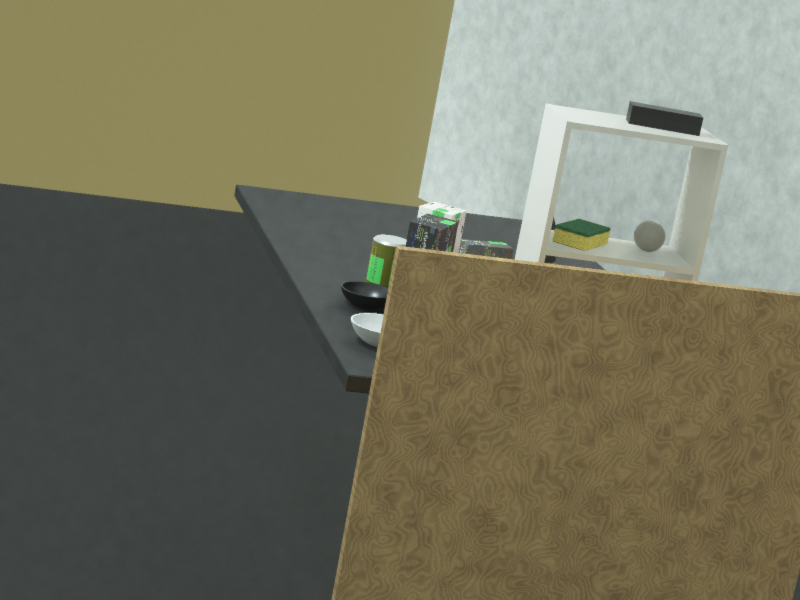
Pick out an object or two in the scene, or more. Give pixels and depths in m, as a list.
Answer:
- bowl (365, 294): 3.738 m
- ball (649, 235): 3.462 m

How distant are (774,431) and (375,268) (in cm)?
89.4

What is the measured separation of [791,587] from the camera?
3.34 metres

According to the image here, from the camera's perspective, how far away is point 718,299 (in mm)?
3150

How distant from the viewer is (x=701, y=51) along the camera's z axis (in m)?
7.46

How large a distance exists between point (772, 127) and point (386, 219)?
3.07m

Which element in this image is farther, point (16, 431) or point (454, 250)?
point (16, 431)

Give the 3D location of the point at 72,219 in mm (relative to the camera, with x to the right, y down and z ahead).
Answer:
(-1266, -311, 7561)

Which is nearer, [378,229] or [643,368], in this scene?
[643,368]

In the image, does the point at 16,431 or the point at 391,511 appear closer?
the point at 391,511

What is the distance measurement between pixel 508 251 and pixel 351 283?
1.082 ft

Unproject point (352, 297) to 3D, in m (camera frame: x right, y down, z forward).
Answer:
(-0.089, -0.005, 3.658)

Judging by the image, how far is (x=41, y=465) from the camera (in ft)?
16.68

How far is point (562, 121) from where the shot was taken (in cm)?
333.9

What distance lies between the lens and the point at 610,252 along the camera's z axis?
11.276 ft

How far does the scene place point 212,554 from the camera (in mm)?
4729

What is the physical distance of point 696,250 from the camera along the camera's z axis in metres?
3.43

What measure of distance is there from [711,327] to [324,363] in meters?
3.29
